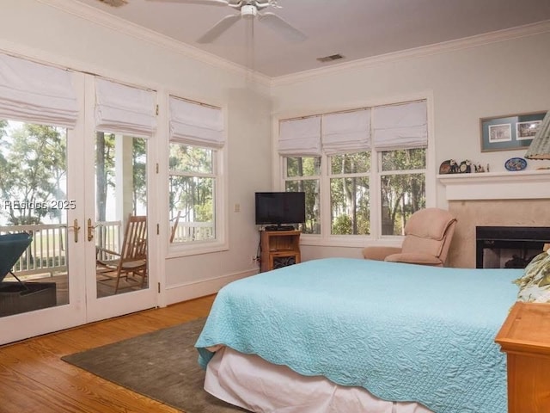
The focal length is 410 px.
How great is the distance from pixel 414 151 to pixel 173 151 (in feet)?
9.59

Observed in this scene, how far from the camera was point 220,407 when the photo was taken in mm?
2195

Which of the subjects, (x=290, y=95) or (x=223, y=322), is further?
(x=290, y=95)

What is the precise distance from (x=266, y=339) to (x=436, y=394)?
810 mm

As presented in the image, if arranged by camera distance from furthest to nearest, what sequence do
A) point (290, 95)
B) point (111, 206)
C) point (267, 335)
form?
point (290, 95) > point (111, 206) > point (267, 335)

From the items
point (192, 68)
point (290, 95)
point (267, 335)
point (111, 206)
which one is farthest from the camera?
point (290, 95)

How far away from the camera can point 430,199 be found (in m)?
4.89

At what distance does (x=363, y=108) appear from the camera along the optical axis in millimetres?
5336

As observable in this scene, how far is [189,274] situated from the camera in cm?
480

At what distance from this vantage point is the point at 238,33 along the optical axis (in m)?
4.32

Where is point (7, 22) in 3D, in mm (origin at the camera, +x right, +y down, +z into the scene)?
(-2121, -1454, 3248)

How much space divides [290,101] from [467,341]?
15.8 ft

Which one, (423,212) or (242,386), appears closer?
(242,386)

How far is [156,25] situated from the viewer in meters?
4.14

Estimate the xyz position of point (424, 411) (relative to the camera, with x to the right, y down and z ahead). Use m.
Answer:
(0.61, 0.83, 1.66)

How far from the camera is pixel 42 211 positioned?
3.52 meters

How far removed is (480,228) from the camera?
176 inches

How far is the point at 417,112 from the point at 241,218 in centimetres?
260

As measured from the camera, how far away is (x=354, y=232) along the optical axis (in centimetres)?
552

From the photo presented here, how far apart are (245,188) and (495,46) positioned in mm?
3383

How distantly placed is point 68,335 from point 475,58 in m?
4.98

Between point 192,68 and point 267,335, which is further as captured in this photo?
point 192,68

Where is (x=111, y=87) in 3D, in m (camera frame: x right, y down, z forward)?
(-1.58, -1.15, 3.96)
